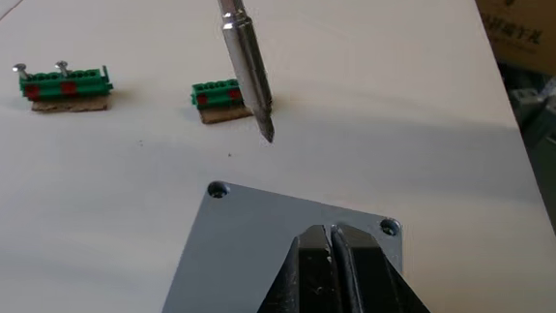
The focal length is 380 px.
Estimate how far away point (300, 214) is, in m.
0.136
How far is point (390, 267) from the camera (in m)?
0.073
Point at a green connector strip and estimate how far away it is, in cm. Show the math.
Location: (222, 93)
Edge pixels: (215, 82), (217, 107)
Span in pixels = √((217 − 215)² + (107 − 82)²) = 25 px
Physical span ≈ 1.6 cm
Distance = focal length × physical span ÷ span in pixels = 380 × 1.6 ÷ 25 = 24.3 cm
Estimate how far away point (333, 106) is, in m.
0.267
